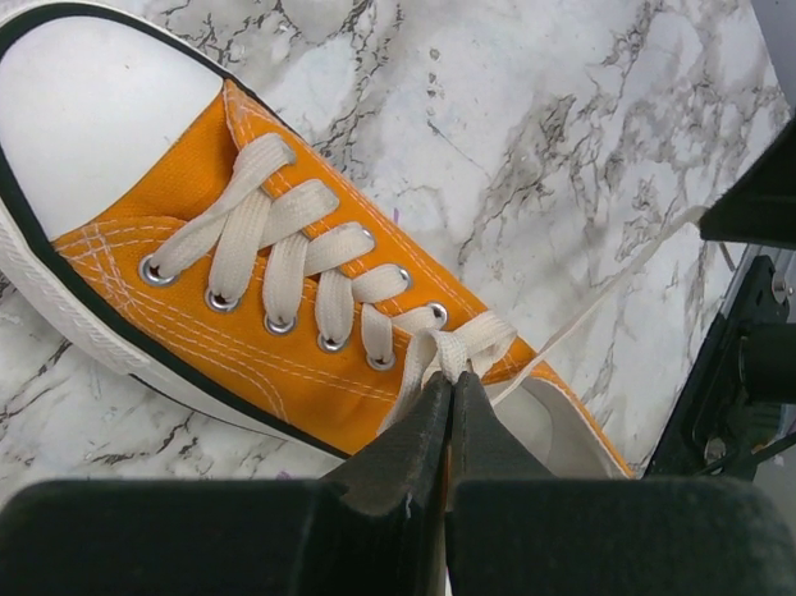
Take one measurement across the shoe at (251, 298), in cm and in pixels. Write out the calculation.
Actual size ~ 8.4 cm
Endpoints: (164, 394), (353, 187)
Size in the image = sqrt((353 - 164)**2 + (394 - 187)**2) = 280 px
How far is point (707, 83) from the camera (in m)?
0.436
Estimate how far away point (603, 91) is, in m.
0.344
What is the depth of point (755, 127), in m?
0.493
